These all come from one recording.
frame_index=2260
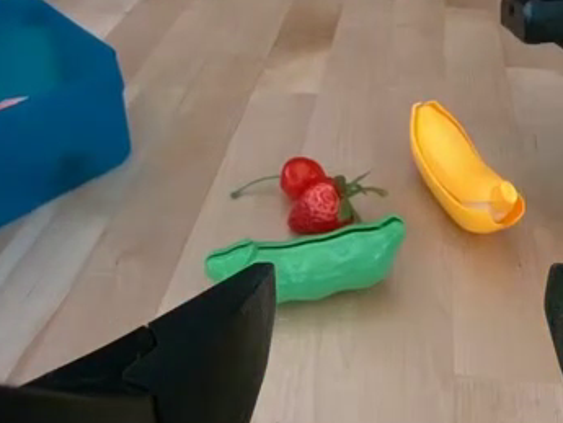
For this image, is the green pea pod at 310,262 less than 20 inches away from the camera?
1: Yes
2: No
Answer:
1
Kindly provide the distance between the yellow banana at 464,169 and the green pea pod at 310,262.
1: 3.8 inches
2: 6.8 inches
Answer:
1
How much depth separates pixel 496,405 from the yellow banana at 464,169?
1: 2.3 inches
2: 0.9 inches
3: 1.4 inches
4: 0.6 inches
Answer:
1
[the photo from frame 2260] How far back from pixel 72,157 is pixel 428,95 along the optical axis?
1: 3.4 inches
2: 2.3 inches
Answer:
2
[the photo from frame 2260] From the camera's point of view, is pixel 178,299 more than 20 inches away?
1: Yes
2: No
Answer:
2
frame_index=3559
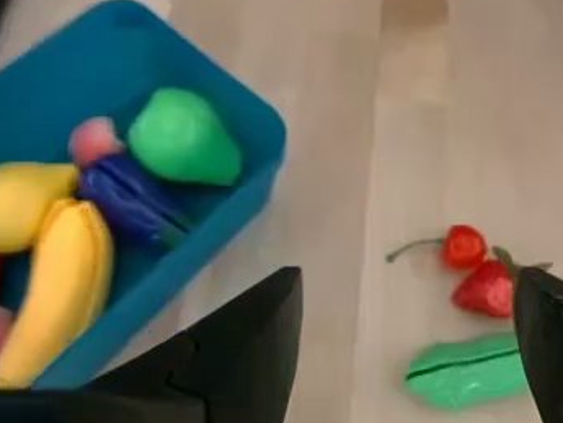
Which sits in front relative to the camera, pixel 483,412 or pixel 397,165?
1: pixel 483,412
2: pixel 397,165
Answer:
1
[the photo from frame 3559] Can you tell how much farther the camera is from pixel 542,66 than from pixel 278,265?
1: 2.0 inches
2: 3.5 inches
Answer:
1
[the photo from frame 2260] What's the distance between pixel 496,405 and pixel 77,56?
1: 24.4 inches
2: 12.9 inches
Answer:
2
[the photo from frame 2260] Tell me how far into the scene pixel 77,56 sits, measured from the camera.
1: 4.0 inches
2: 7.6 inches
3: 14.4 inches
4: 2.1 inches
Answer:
3
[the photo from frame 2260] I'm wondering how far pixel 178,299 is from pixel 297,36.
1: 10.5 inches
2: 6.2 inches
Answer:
1
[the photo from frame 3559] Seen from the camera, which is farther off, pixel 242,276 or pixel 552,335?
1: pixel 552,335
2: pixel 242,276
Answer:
2
